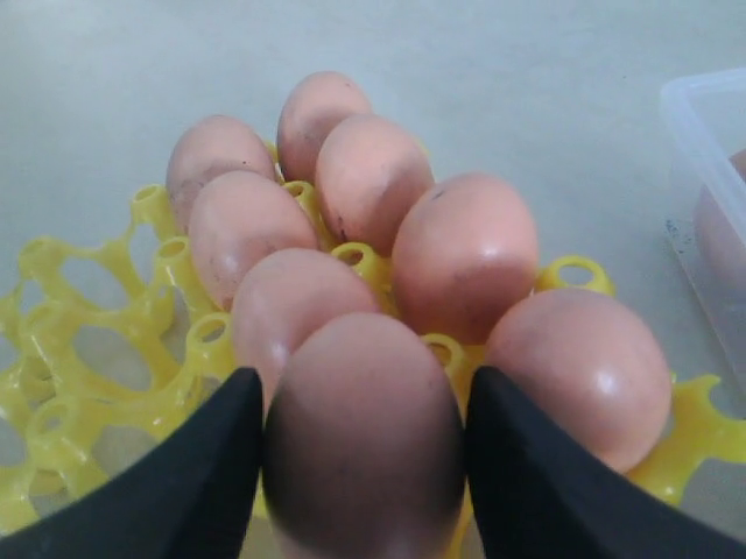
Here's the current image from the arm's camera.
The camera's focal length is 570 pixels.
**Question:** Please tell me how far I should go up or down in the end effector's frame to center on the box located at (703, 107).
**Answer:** up 48 mm

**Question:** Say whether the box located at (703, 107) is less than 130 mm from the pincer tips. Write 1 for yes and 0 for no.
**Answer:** 0

